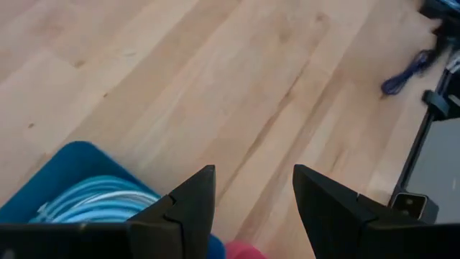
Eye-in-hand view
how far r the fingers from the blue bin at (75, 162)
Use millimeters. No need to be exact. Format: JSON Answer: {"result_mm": 205}
